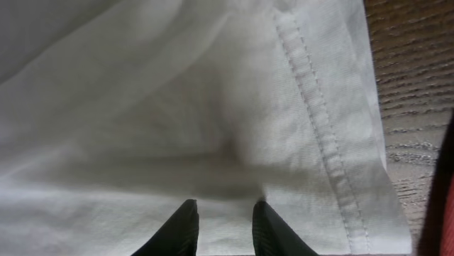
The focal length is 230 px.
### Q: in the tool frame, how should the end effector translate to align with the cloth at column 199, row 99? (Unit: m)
0.010 m left, 0.042 m up

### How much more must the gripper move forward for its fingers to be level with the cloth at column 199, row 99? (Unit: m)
0.020 m

